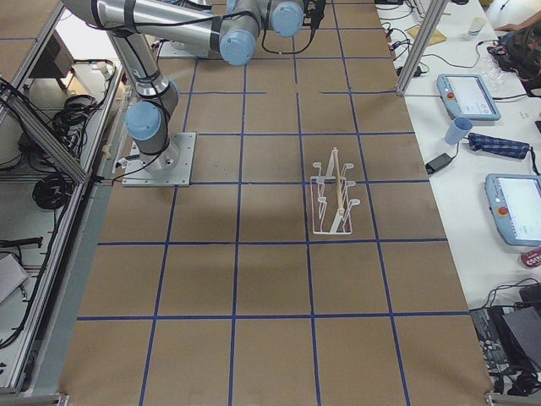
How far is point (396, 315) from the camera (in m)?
0.94
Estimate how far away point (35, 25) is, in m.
1.63
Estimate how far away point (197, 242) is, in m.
1.06
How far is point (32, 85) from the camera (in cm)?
239.0
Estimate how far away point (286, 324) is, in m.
0.93
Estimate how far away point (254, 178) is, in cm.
118.8
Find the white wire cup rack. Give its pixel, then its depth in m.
(331, 207), 1.112 m
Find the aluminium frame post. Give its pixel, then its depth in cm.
(434, 17), 109.9 cm
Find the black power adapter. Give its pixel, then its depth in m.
(444, 158), 1.300 m
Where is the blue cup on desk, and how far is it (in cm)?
(460, 127), 130.3 cm
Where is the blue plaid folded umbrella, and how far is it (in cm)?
(479, 143), 132.4 cm
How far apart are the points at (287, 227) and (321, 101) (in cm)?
63.3
